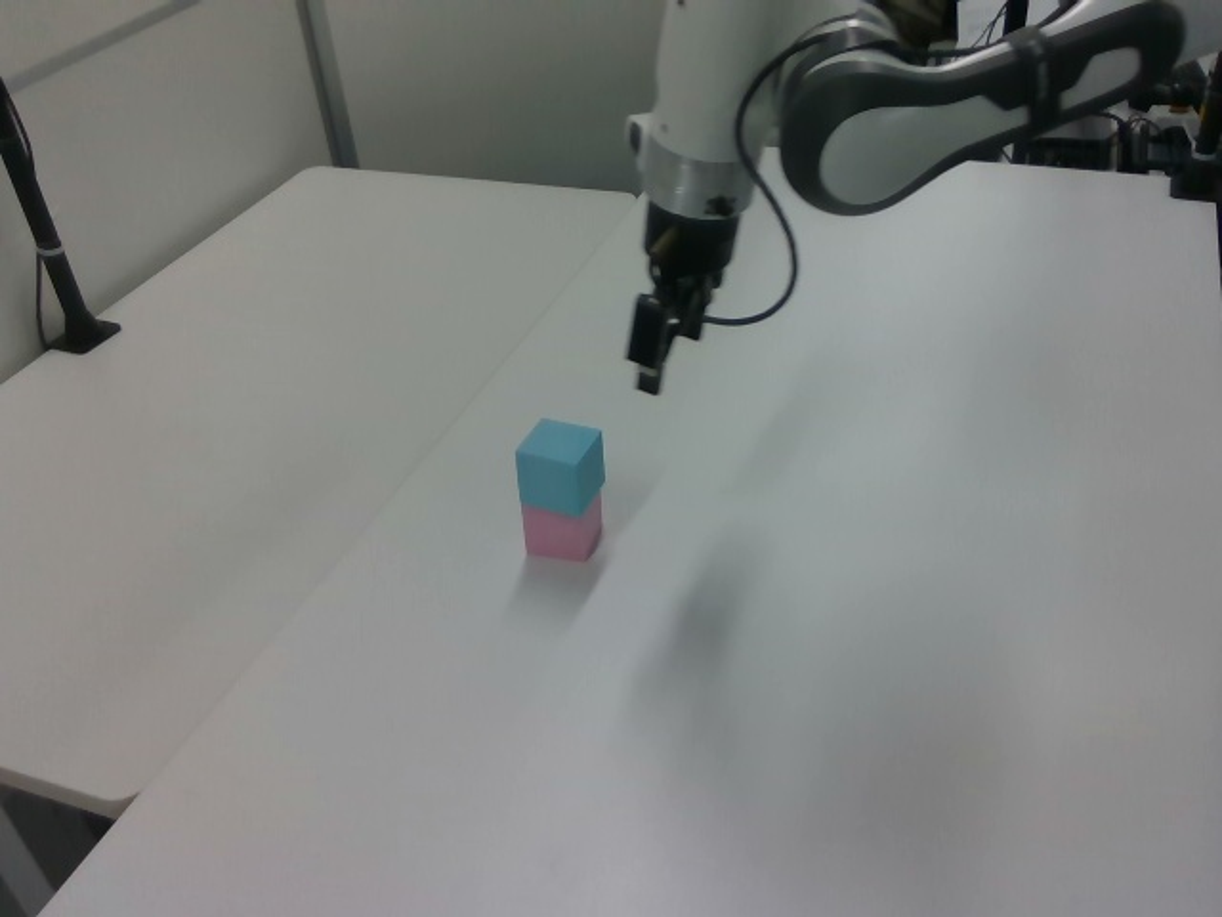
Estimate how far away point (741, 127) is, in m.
0.824
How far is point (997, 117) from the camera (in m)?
0.740
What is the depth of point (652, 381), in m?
0.966
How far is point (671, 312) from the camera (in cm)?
94.2
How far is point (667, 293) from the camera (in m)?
0.918
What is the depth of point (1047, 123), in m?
0.751
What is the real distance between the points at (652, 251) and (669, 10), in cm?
18.5
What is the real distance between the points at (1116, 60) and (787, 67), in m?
0.208
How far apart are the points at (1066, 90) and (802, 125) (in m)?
0.166
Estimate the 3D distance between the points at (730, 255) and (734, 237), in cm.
1.5
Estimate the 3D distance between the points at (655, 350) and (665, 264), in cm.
6.7
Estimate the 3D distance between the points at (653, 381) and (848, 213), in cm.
24.5
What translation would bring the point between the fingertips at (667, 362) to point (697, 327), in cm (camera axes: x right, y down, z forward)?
2.8, -3.2, 1.8
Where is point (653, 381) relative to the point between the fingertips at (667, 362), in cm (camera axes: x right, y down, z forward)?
-1.3, 2.0, -4.5
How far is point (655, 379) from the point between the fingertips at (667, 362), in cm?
5.2
